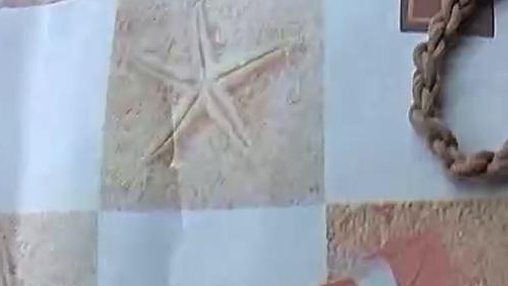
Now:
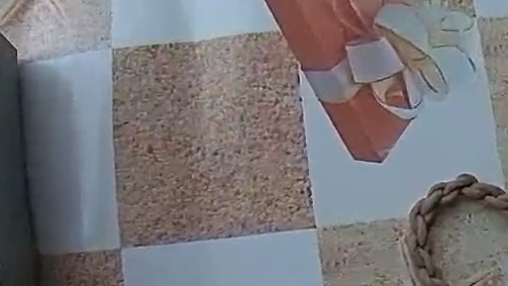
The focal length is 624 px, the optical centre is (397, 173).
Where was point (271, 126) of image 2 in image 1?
out of view
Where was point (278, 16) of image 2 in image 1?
out of view
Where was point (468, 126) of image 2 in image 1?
out of view
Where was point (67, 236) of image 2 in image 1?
out of view
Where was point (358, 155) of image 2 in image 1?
out of view
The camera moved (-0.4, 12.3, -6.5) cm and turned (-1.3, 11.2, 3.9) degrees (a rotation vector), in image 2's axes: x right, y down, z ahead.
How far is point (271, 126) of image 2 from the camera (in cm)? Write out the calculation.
Match in image 1: out of view, so can't triangulate
Depth: about 20.2 cm
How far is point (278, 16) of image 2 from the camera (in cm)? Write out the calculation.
Match in image 1: out of view, so can't triangulate
Depth: about 20.8 cm
